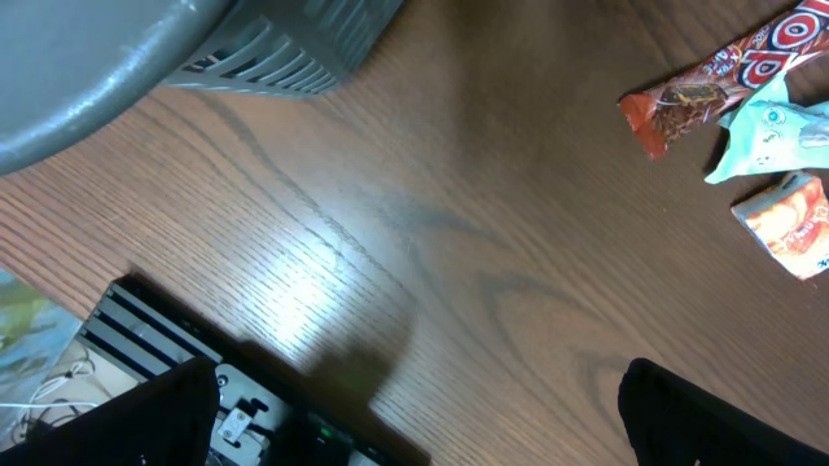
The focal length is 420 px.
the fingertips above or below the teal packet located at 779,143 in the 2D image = below
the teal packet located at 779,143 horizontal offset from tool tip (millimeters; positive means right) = 246
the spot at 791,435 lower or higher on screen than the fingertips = lower
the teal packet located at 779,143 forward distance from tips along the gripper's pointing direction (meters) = 0.212
